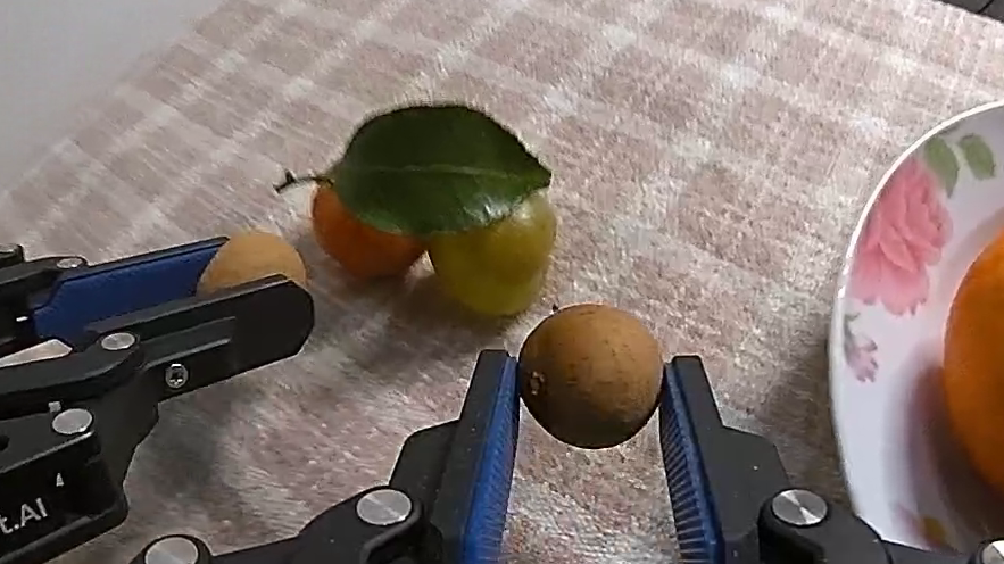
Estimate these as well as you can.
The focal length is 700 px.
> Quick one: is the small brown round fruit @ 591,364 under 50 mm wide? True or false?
true
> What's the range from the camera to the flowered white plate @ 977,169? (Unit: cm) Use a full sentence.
The range from the camera to the flowered white plate @ 977,169 is 16.6 cm.
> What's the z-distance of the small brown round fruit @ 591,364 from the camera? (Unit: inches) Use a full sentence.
The distance between the lens and the small brown round fruit @ 591,364 is 4.3 in.
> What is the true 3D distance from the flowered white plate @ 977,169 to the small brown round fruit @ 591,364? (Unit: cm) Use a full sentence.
Measured point to point, the flowered white plate @ 977,169 and the small brown round fruit @ 591,364 are 12.3 cm apart.
